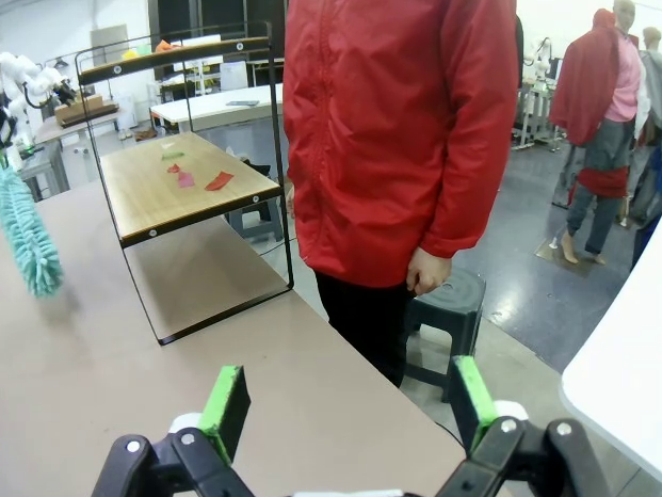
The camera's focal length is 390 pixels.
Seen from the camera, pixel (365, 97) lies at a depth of 0.503 m.
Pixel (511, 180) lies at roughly 3.251 m from the camera.
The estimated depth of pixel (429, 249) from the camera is 0.578 m.
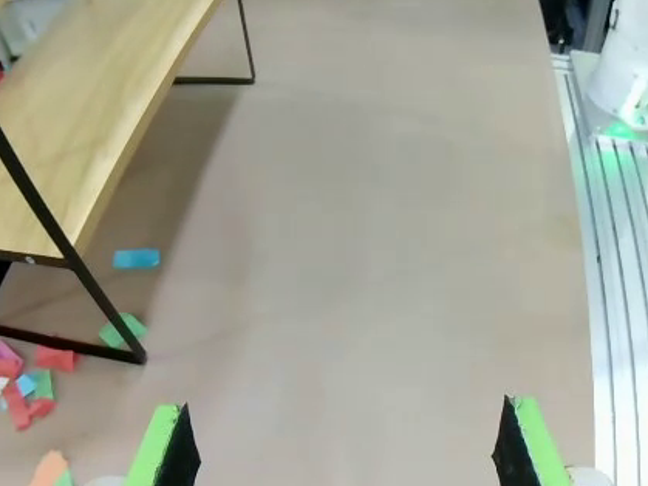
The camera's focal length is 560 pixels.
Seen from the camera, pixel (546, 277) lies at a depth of 0.507 m.
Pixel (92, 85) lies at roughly 0.468 m from the camera.
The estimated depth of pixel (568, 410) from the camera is 0.426 m.
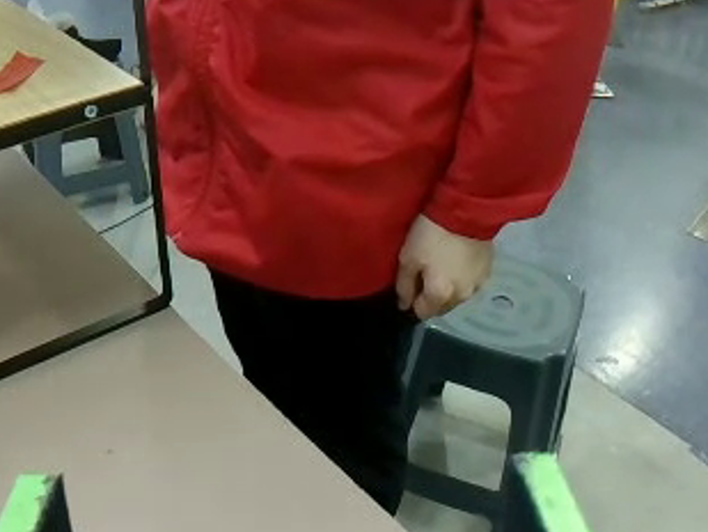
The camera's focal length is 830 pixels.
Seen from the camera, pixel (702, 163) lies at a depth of 2.723 m.
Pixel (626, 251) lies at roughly 2.257 m from the camera.
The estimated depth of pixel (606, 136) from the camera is 2.856 m.
